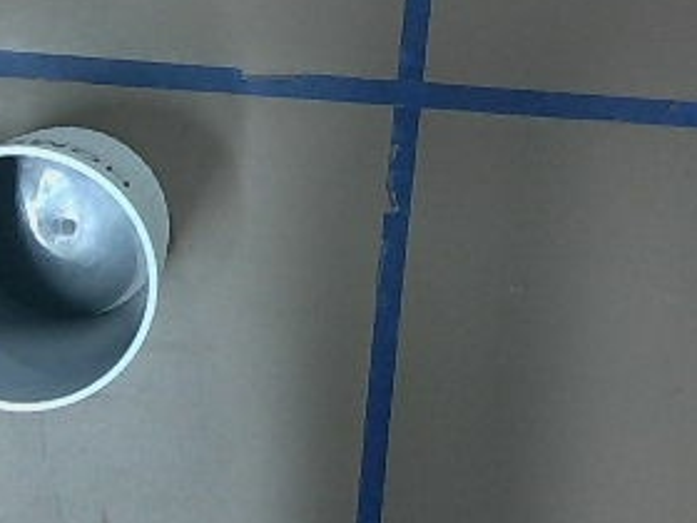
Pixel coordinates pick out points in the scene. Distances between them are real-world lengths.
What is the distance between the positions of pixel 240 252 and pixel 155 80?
7.4 centimetres

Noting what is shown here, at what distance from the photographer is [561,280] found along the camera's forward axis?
0.459m

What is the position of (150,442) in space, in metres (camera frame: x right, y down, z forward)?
(-0.079, 0.071, 0.459)

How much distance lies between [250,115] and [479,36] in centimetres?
9.2

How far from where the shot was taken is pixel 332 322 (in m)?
0.455

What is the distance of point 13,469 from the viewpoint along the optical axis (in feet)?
1.498

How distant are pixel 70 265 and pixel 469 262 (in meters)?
0.154

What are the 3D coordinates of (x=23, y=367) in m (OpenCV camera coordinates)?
(-0.109, 0.035, 0.384)

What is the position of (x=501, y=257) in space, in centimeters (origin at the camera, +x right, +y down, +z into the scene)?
(5.9, -0.2, 45.5)

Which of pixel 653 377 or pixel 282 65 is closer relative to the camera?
pixel 282 65

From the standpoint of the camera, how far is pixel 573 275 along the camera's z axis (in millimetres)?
459

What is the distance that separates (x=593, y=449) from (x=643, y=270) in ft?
0.247

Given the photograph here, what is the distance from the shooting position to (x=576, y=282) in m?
0.460

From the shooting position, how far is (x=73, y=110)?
42.9 cm

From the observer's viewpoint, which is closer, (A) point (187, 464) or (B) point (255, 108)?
(B) point (255, 108)

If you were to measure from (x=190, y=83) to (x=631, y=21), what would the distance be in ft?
0.552

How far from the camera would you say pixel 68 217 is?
438mm

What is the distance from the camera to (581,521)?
481mm

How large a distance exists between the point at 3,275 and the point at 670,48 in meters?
0.269

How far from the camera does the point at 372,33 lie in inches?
17.00

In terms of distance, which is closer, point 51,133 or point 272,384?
point 51,133
